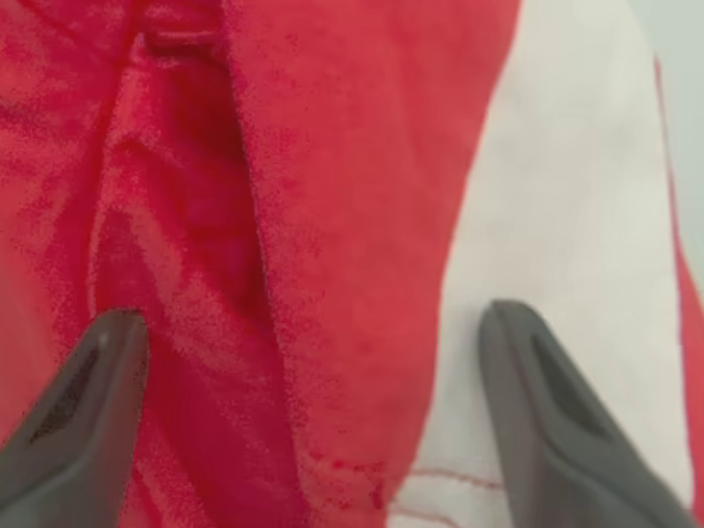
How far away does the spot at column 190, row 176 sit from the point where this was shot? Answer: 11.2 cm
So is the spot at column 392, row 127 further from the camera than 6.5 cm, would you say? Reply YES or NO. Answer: YES
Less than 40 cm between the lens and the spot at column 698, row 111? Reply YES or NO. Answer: NO
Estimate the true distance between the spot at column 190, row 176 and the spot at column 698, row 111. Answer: 69.5 cm
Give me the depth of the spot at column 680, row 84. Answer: 72.5 cm
